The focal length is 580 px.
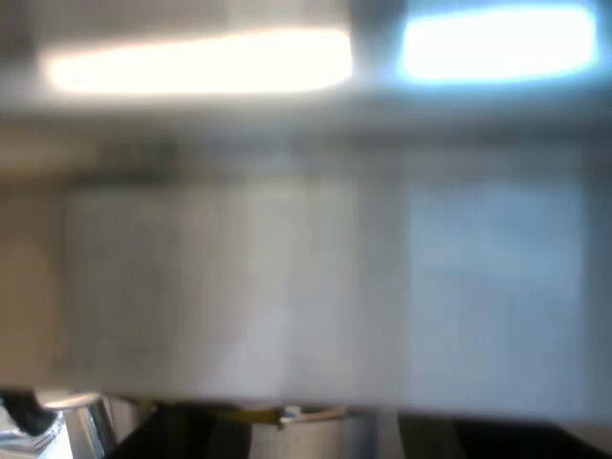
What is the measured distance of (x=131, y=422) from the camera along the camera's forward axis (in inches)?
7.66
